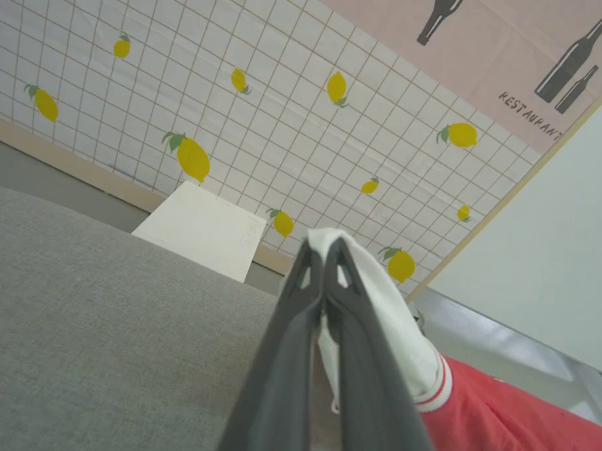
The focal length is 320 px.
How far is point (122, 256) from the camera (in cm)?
26.7
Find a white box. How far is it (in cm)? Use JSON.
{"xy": [202, 230], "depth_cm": 66.2}
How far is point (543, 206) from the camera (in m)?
0.963
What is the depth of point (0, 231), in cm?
22.8
